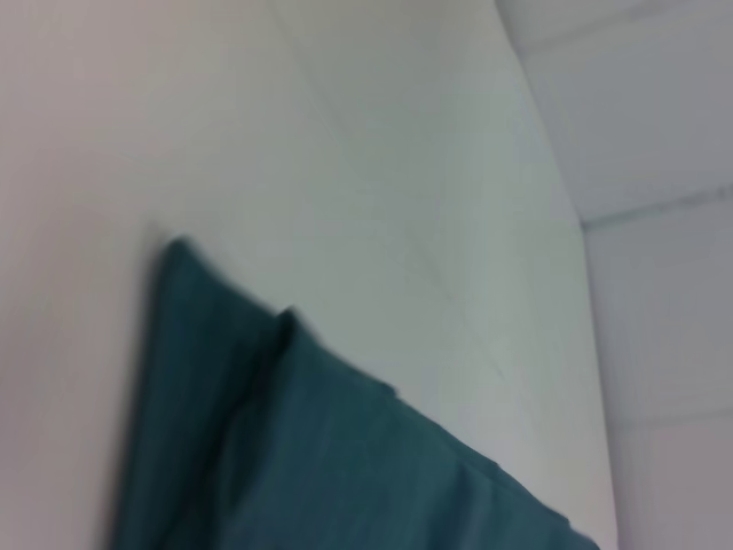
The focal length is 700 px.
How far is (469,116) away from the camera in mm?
718

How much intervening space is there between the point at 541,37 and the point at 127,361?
934mm

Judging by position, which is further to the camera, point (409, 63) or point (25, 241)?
point (409, 63)

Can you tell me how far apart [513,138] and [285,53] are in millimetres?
583

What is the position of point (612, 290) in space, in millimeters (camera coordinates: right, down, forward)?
(415, 17, 1152)

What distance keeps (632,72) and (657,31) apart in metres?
0.071

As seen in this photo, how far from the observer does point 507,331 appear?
659 mm

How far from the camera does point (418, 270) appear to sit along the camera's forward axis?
0.484 m

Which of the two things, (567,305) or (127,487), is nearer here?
(127,487)

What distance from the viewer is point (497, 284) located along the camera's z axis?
0.666 m

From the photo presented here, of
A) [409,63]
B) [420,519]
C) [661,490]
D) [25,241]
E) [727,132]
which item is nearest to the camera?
[25,241]

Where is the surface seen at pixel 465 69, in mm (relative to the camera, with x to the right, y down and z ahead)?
(113, -225, 749)

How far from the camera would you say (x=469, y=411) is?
0.509 metres

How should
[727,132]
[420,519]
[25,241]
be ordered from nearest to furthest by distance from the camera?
[25,241] → [420,519] → [727,132]

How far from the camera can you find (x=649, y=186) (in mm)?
1203

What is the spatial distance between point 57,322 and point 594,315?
1047mm

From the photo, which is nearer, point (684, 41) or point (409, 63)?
point (409, 63)

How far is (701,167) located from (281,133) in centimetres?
101.0

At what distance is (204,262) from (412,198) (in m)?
0.264

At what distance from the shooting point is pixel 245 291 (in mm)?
295

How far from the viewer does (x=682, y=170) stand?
1168 mm

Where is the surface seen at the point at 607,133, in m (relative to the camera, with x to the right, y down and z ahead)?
(0.399, -0.236, 1.130)

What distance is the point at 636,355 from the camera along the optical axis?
3.512ft
